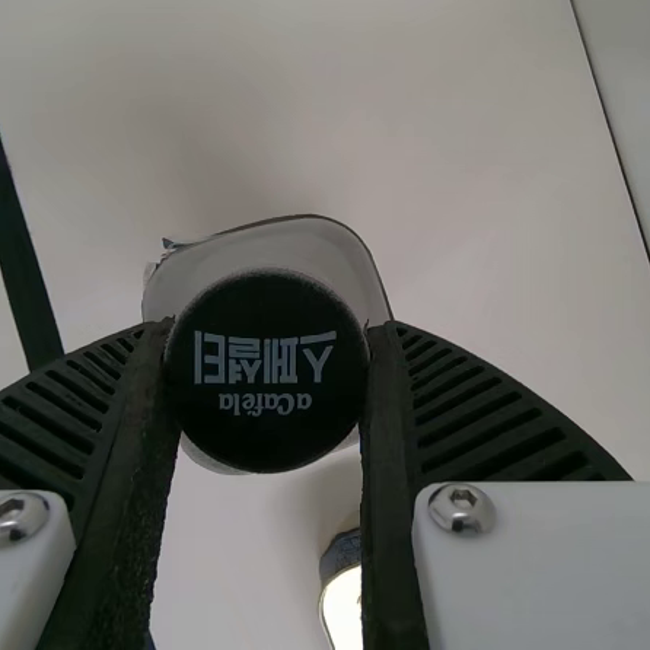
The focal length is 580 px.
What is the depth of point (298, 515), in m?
0.29
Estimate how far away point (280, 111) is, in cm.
29.0
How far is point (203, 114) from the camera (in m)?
0.29
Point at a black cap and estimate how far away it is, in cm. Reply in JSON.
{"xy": [268, 347], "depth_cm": 10.4}
